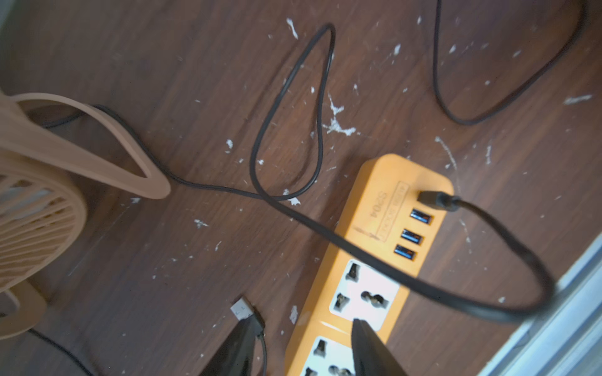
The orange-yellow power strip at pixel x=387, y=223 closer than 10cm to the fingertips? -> Yep.
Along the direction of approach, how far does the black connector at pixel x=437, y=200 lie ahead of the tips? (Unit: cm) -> 3.8cm.
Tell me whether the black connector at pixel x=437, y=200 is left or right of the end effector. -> Right.
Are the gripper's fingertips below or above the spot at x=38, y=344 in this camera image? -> Above.
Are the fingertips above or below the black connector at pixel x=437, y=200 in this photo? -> Below.
